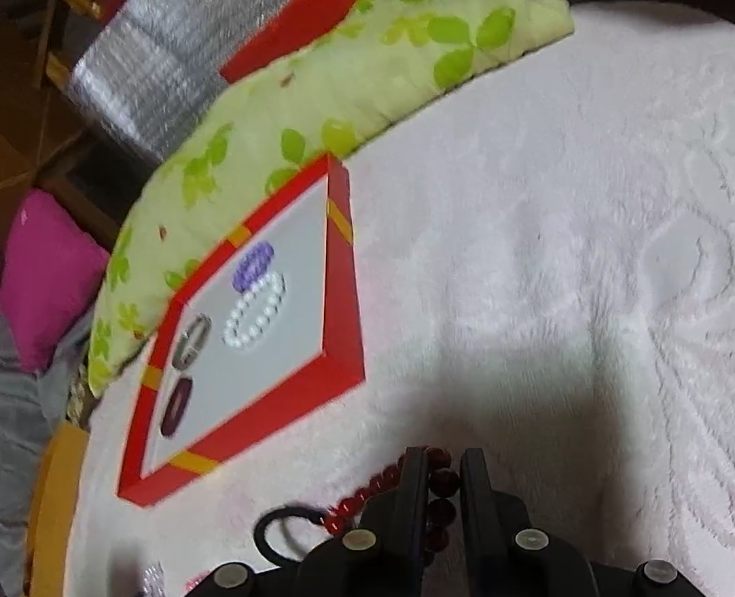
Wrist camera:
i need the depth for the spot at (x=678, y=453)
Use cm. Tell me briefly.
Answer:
Maybe 9.8 cm.
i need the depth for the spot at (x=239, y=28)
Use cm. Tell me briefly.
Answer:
Maybe 81.5 cm.
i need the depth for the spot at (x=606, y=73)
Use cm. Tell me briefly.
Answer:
Maybe 25.8 cm.
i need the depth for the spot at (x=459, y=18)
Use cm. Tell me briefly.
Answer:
Maybe 35.3 cm.
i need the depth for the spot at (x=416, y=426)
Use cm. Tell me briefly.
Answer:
Maybe 17.1 cm.
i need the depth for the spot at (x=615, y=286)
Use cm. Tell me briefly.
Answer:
Maybe 15.1 cm.
